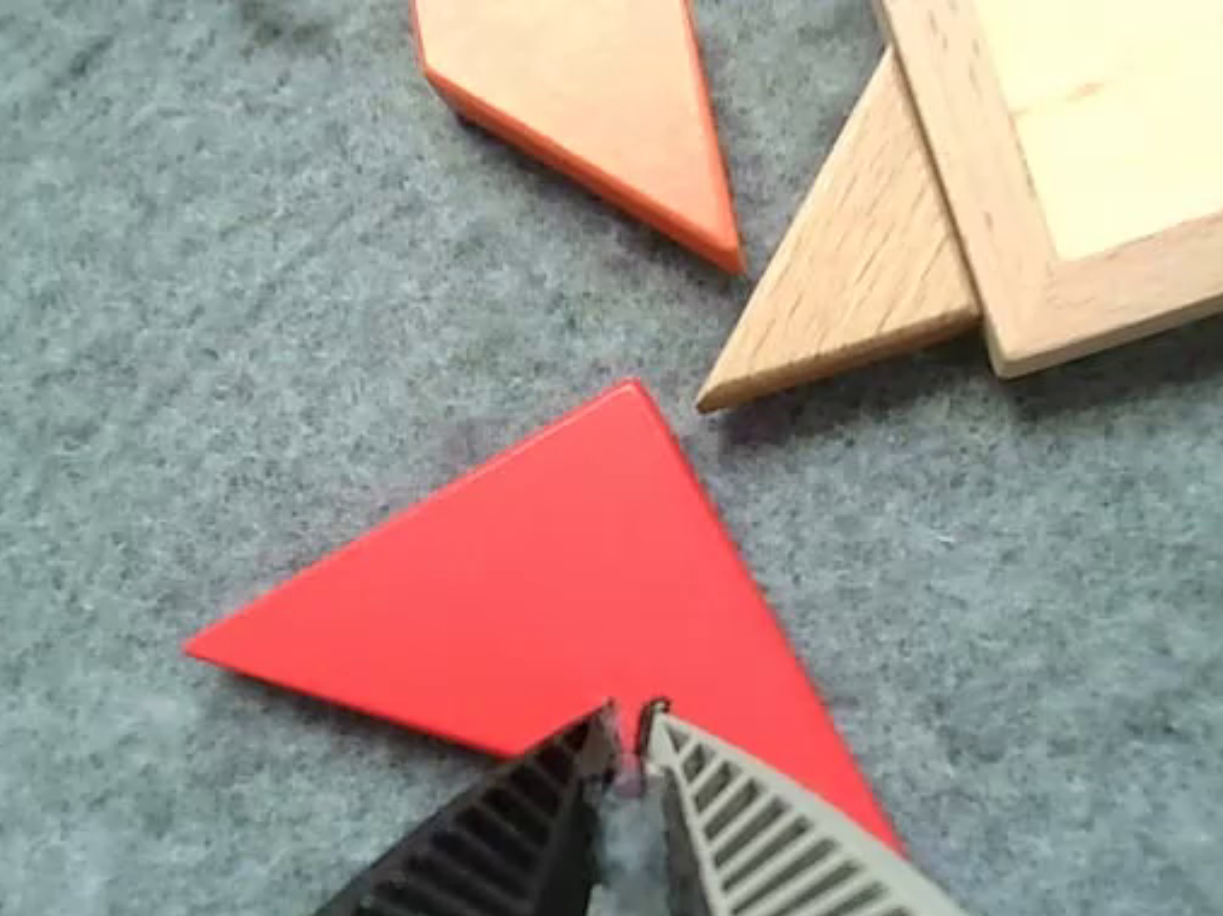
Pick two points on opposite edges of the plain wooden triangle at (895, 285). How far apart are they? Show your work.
Physical size ≈ 2.4 cm
Edge pixels: (790, 228), (972, 328)
Apparent size = √((972 − 790)² + (328 − 228)²) = 208 px
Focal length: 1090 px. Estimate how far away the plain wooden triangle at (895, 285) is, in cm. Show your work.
Depth = focal length × physical size / apparent size = 1090 × 2.4 / 208 = 12.6 cm
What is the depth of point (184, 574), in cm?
14.9
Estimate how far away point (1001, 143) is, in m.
0.125
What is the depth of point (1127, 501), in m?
0.129
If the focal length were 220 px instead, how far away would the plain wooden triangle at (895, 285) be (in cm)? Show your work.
Depth = focal length × physical size / apparent size = 220 × 2.4 / 208 = 2.5 cm
